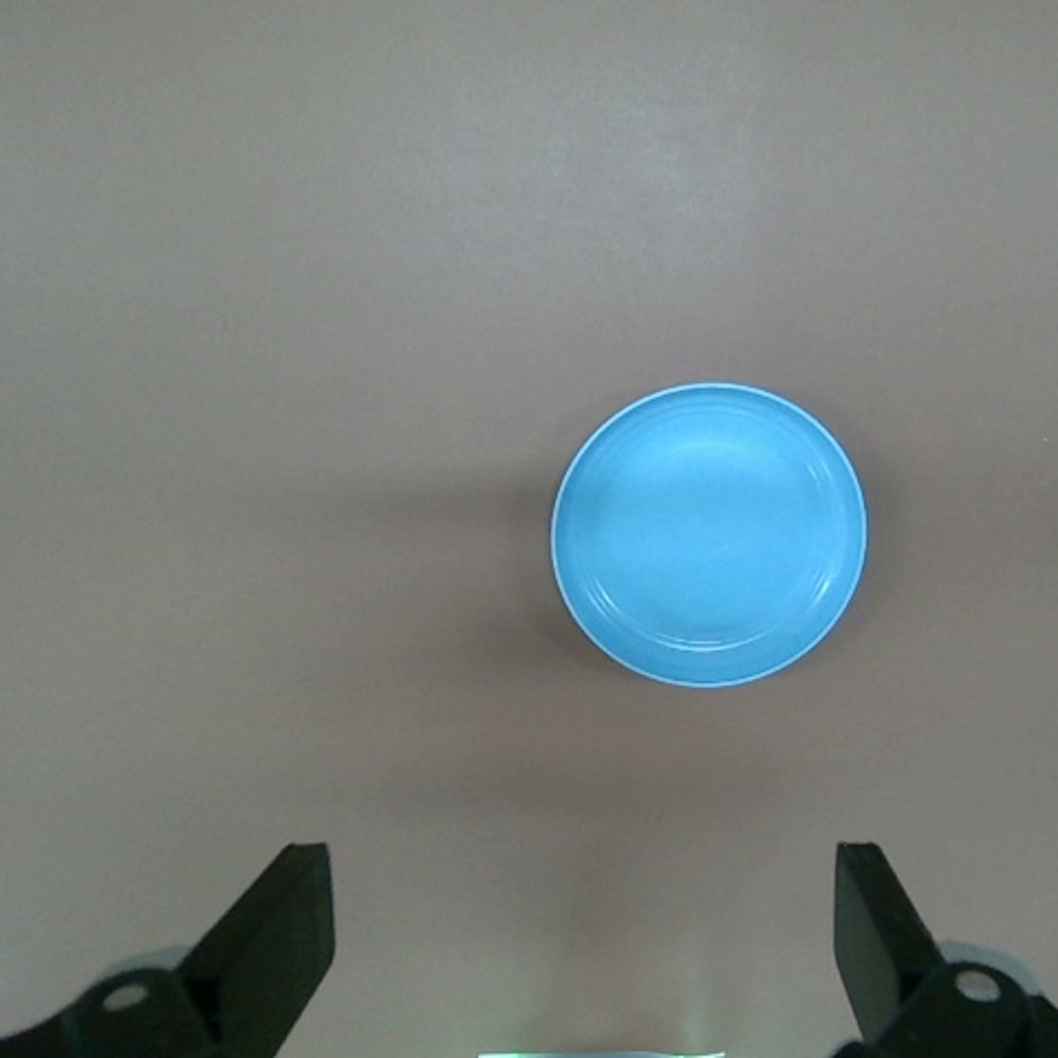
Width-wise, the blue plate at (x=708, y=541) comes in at 19.7 cm.
